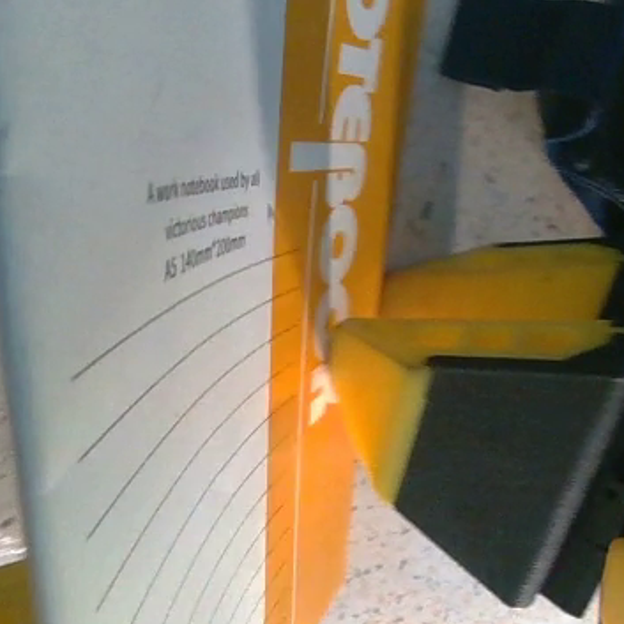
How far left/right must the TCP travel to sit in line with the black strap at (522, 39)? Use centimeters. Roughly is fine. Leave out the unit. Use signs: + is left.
-3

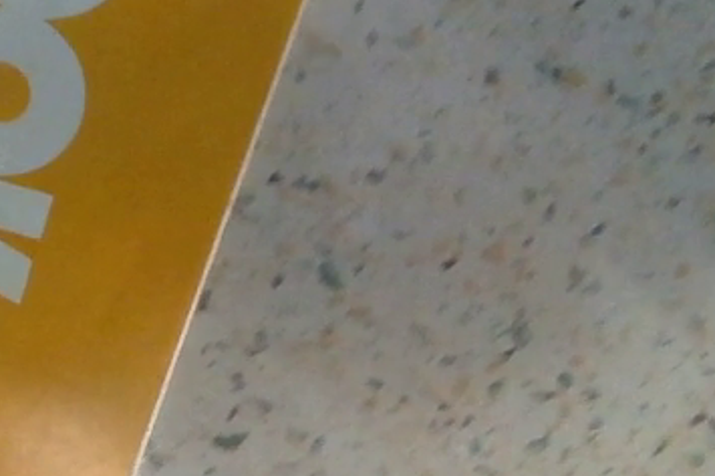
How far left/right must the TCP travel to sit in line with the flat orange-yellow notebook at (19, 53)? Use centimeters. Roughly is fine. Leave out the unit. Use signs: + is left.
3

